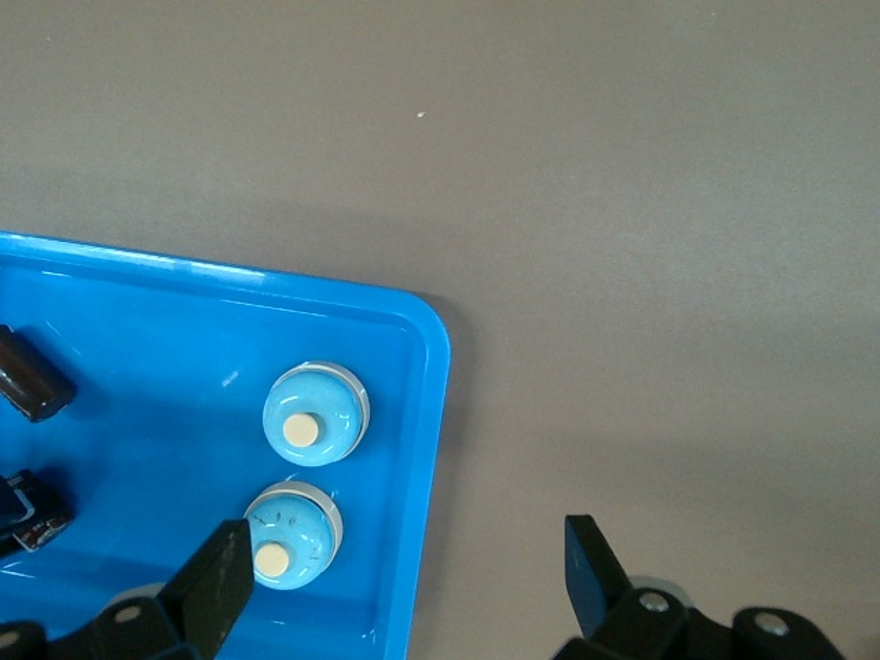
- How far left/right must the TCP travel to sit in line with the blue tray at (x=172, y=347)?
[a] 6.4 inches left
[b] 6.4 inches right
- a
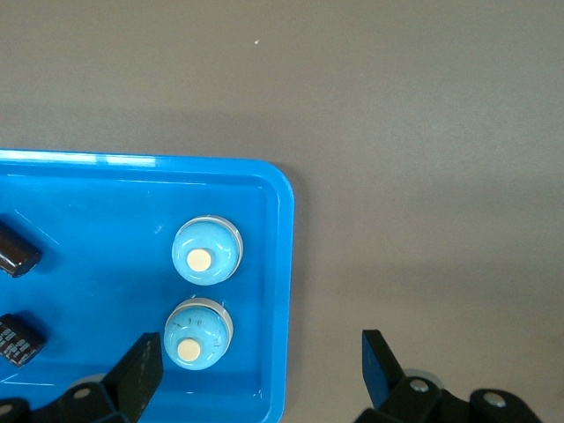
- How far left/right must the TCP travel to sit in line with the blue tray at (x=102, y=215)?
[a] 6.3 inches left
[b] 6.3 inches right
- a
